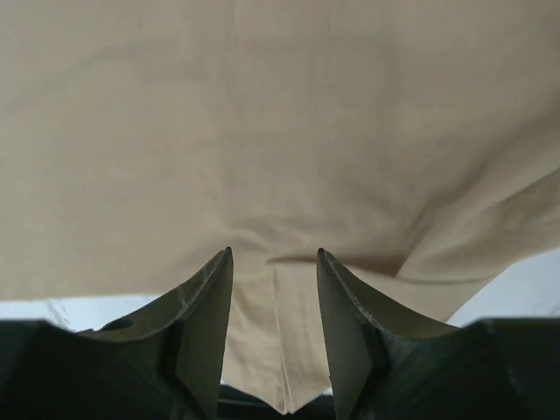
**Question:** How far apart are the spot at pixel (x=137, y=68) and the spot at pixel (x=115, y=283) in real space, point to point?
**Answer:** I get 6.5 inches.

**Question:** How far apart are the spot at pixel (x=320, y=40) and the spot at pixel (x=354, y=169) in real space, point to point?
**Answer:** I get 2.9 inches.

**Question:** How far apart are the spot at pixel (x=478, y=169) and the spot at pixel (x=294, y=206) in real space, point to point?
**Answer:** I get 4.1 inches.

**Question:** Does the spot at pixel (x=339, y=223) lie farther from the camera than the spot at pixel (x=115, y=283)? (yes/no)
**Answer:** no

